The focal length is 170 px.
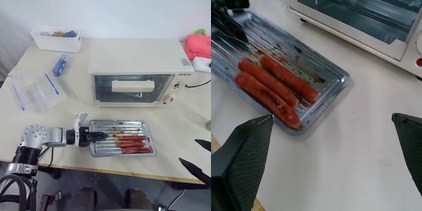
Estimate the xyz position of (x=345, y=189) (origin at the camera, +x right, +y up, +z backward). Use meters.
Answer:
(0.030, -0.086, -0.174)

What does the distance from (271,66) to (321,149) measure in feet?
0.491

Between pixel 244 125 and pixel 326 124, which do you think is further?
pixel 326 124

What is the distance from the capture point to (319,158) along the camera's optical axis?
0.196 m

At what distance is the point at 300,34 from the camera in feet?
1.215

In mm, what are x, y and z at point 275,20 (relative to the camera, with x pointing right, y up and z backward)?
(-95, 198, -406)

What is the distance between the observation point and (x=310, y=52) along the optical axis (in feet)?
1.037

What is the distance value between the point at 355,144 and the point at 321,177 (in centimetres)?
5.6

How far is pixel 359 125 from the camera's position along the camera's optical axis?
8.80 inches

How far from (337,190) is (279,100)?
128mm

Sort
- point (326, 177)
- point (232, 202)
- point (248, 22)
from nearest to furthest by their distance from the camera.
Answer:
point (232, 202) → point (326, 177) → point (248, 22)

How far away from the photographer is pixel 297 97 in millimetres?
251

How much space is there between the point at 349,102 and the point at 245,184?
0.200 metres

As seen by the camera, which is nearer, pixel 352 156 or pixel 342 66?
pixel 352 156

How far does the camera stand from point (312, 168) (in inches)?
7.41

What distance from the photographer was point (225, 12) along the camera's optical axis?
11.72 inches

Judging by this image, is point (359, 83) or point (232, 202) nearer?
point (232, 202)

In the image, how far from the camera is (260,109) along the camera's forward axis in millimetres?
234

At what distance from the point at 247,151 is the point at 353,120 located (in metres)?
0.176

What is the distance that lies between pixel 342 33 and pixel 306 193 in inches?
10.42

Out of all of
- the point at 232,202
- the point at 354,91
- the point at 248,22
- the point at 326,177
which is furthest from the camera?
the point at 248,22

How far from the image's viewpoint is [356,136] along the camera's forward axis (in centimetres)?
21.3

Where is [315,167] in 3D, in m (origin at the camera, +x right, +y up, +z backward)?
(-0.002, -0.068, -0.189)
